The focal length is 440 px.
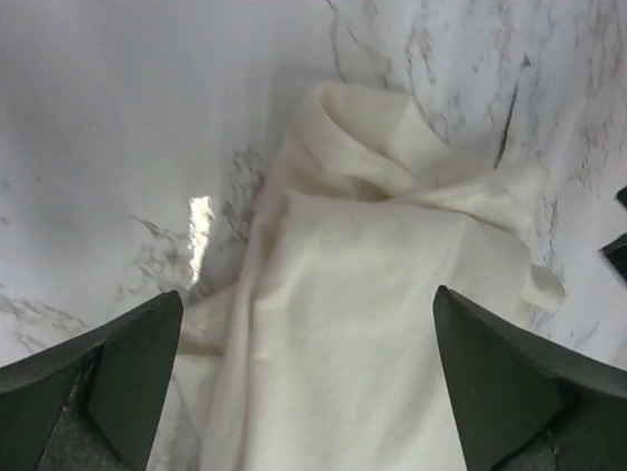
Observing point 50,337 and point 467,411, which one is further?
point 50,337

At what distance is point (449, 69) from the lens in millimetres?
212

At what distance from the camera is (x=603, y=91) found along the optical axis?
0.28 meters

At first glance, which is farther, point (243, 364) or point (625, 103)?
point (625, 103)

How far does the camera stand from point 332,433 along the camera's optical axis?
0.21 m

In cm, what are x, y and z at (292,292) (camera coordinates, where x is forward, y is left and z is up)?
(17.6, 0.9, -2.3)

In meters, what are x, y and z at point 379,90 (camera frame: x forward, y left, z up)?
(0.196, -0.029, 0.064)

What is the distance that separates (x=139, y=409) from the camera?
11.0 cm

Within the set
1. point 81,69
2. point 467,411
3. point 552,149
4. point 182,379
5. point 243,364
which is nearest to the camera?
point 467,411

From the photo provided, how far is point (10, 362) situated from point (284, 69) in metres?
0.15

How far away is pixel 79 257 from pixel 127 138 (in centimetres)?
4.8

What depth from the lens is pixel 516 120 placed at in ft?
0.82

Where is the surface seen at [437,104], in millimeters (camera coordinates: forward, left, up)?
(217, -61, 64)

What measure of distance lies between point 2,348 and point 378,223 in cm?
15.1

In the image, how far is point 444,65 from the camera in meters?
0.21

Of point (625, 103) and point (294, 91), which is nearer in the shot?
point (294, 91)

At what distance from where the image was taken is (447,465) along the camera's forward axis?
24.0 centimetres

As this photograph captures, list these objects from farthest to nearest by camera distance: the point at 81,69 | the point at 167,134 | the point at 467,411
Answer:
1. the point at 167,134
2. the point at 81,69
3. the point at 467,411

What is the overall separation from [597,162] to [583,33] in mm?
99

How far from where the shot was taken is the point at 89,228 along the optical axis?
0.16m

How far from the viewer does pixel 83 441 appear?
0.08m

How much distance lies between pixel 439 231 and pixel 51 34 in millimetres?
158

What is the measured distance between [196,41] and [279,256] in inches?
3.25
